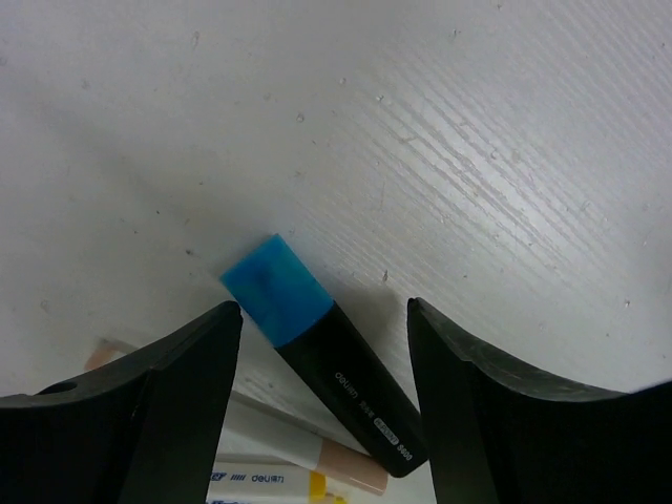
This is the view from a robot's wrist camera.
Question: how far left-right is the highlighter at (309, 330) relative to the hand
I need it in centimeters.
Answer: 0.5 centimeters to the left

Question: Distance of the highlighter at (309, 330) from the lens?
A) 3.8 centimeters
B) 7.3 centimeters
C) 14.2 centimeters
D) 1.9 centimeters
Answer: C

